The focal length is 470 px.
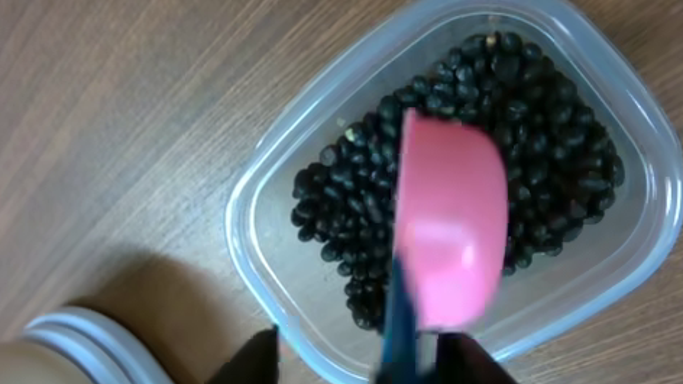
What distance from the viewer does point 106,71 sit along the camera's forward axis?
0.298 m

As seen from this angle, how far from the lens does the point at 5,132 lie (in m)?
0.351

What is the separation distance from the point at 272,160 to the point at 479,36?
94 millimetres

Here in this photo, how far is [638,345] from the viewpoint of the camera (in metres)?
0.216

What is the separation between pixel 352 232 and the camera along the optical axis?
0.222 meters

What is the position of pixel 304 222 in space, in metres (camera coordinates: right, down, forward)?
(-0.017, 0.014, 0.224)

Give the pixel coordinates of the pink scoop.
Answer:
(449, 235)

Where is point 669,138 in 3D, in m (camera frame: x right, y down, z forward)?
(0.096, -0.016, 0.132)

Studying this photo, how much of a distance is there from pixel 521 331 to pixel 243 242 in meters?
0.115

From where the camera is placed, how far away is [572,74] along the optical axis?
0.166 m

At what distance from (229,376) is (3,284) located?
425 millimetres

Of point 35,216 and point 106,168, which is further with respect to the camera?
point 35,216

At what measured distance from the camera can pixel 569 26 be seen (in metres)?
0.133

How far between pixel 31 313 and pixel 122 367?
12.8 cm

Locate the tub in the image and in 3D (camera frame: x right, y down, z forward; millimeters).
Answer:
(656, 170), at (94, -6, 134)

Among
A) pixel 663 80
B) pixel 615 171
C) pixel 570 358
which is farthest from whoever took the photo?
pixel 570 358

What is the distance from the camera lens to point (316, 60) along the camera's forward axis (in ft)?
0.792

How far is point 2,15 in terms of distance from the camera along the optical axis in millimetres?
320

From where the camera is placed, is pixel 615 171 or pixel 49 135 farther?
pixel 49 135
